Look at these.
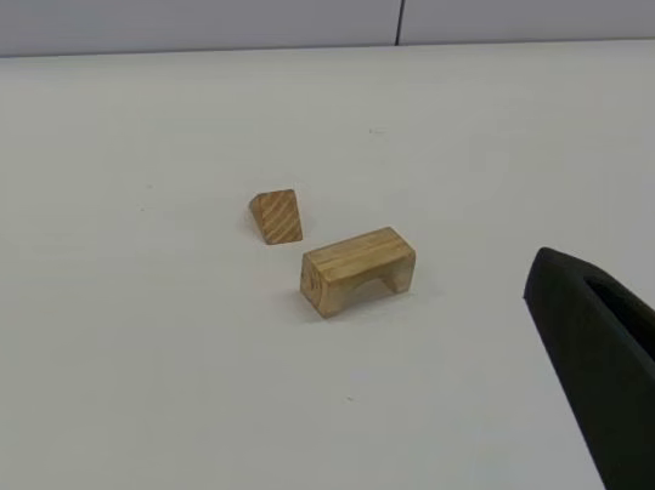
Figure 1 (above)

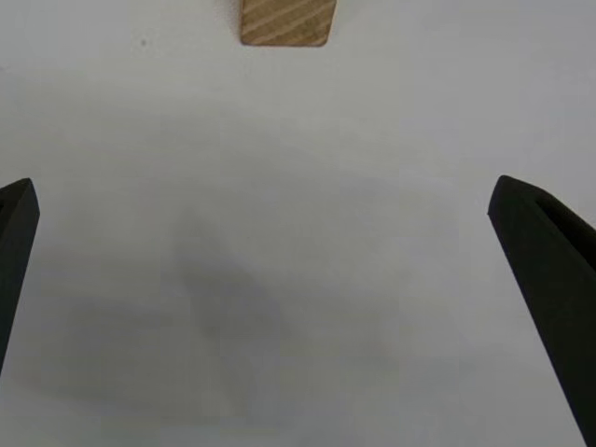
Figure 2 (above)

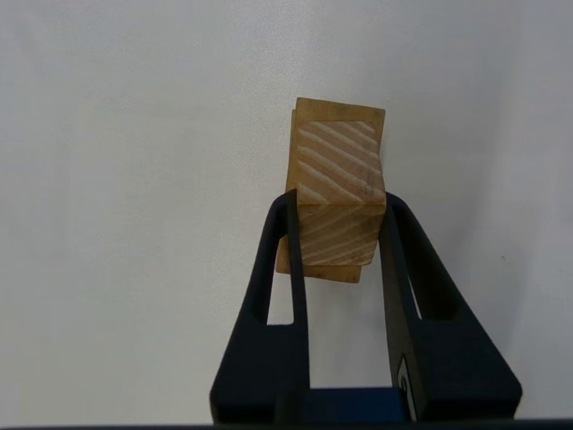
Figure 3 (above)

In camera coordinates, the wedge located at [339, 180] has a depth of 0.116 m.
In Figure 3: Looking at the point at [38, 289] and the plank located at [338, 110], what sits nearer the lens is the plank located at [338, 110].
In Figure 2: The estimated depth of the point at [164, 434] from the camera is 0.184 m.
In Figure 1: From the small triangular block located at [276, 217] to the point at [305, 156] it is 0.101 m.
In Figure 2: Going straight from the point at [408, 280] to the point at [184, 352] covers 0.072 m.
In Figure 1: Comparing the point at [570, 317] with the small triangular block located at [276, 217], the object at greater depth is the small triangular block located at [276, 217].
